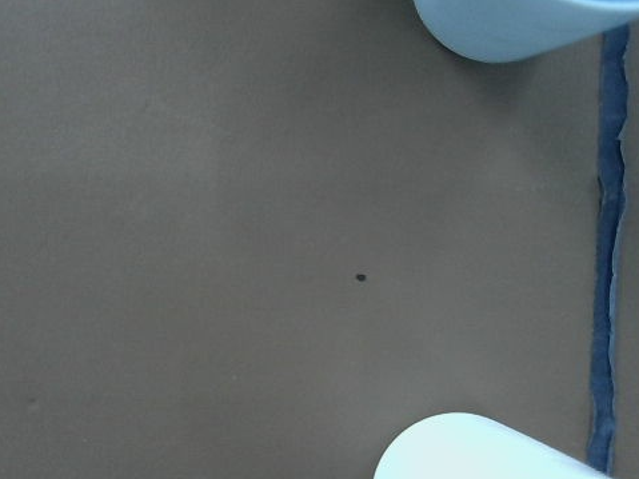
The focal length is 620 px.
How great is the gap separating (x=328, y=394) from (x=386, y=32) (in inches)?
4.75

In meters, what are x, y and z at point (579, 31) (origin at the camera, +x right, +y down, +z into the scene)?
(0.063, -0.050, 0.155)

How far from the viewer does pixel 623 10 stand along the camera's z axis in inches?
5.26

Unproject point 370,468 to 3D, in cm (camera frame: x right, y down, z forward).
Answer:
(1.7, 7.7, 20.7)

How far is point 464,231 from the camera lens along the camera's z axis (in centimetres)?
20.8

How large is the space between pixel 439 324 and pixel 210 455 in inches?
3.48

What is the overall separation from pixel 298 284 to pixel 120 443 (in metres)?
0.080

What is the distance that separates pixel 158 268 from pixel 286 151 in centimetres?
5.7

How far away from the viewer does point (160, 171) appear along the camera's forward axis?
0.666ft

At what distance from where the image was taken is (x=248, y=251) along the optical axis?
20.5cm

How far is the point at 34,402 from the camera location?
0.661 ft

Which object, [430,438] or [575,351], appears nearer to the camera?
[430,438]

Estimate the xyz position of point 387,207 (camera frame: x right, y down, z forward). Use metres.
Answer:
(0.022, -0.011, 0.207)

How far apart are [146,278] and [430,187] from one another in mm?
99

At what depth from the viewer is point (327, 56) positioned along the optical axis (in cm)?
20.5

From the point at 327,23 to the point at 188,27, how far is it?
0.045 meters

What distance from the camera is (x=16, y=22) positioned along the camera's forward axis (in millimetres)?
200

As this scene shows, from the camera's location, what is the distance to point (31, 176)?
201 millimetres

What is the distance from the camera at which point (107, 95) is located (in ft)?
0.662
